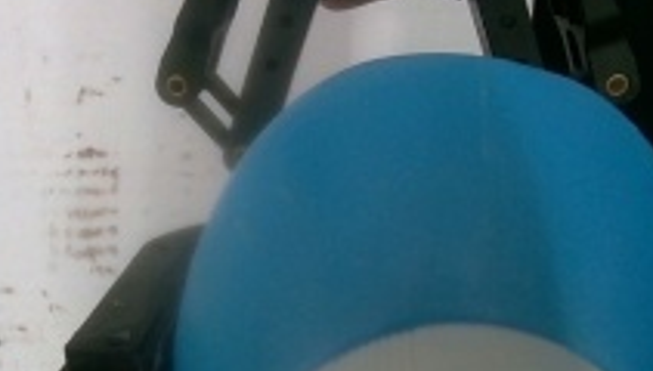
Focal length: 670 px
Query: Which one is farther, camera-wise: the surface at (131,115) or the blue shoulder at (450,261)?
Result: surface at (131,115)
